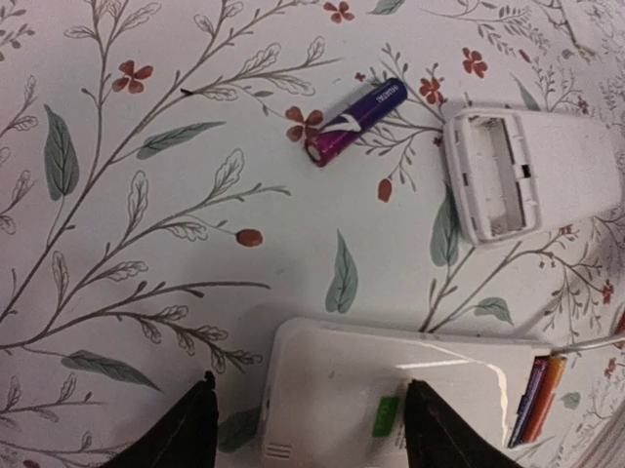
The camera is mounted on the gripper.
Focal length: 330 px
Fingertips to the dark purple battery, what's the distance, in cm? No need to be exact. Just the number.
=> 10
